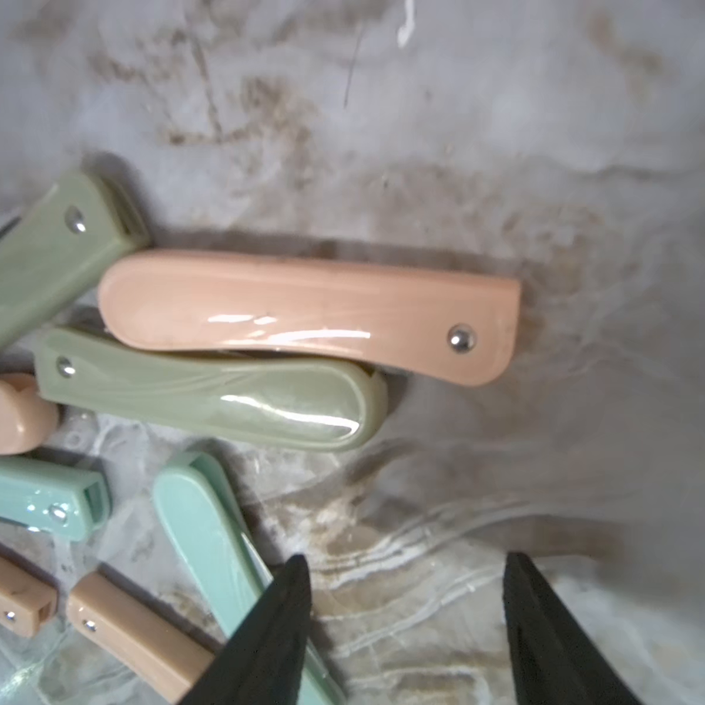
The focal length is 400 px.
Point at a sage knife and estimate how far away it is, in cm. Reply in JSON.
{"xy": [212, 390], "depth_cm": 9.7}
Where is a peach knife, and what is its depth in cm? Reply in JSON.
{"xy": [311, 311], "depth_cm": 8.5}
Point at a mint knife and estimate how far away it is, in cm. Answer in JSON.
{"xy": [201, 519], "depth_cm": 10.8}
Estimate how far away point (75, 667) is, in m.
0.158
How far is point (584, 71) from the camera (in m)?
0.072
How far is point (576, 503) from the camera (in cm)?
9.4
